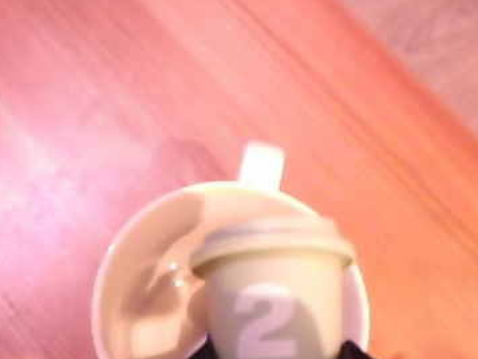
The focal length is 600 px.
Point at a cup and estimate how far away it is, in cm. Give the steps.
Position in the image: (269, 272)
Edges: (209, 326), (342, 326)
Size in pixels = 342 - 209 = 133 px
Real size ~ 2.7 cm
Distance = focal length * real size / size in pixels = 600 * 2.7 / 133 = 12.2 cm
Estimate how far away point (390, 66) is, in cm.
30.6
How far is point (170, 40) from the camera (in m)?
0.294
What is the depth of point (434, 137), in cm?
29.6
